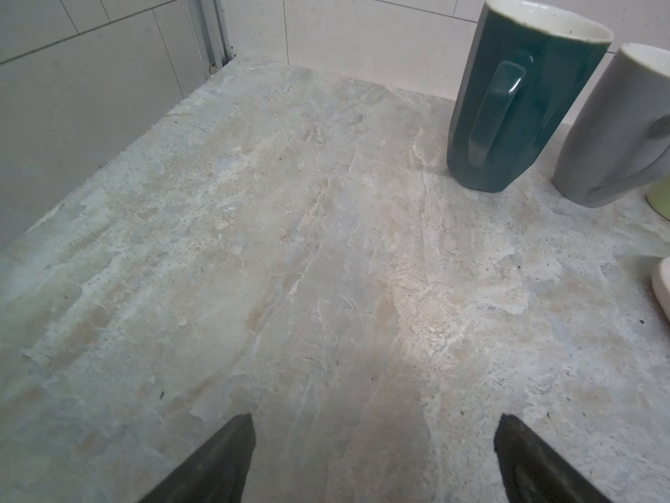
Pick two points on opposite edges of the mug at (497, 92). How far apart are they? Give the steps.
True size ~ 7.6 cm
Edge pixels: (461, 82), (565, 113)
Size in pixels = sqrt((565 - 461)**2 + (113 - 82)**2) = 109 px
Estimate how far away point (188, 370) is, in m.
0.138
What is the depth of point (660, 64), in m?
0.233
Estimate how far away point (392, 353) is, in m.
0.157
